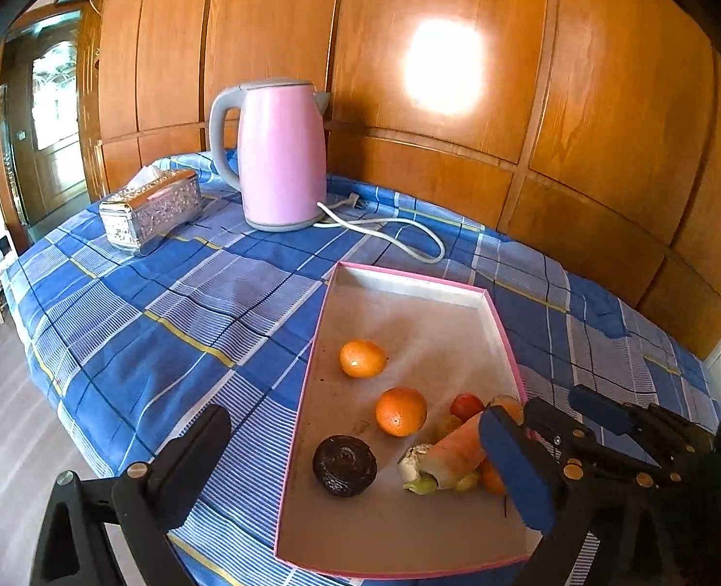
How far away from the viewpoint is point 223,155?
42.3 centimetres

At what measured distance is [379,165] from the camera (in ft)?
1.783

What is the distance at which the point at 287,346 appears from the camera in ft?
0.895

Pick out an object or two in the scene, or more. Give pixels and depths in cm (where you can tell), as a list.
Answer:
- pink-rimmed tray (310, 383): 22.2 cm
- white cord (406, 247)
- pink kettle (281, 155): 38.9 cm
- silver tissue box (150, 211): 37.0 cm
- dark round fruit (344, 464): 16.6 cm
- carrot (456, 454): 15.2 cm

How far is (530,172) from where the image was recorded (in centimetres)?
44.6

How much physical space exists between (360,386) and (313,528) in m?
0.125

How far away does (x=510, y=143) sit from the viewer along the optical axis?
43.0 centimetres

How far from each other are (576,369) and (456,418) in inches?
8.59

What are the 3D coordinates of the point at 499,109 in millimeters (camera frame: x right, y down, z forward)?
(238, -323, 403)

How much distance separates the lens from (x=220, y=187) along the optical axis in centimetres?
61.5

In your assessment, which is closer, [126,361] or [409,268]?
[126,361]

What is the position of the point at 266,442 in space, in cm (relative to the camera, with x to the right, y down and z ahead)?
(-7.1, 11.2, 19.8)

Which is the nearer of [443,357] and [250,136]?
[443,357]

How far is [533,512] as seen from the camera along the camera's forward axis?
0.057 metres

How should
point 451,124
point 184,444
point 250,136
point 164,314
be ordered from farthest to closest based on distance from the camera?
point 451,124 → point 250,136 → point 164,314 → point 184,444

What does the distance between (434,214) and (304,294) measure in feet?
1.076

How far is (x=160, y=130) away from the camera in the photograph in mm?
671

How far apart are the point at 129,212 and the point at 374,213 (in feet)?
1.402
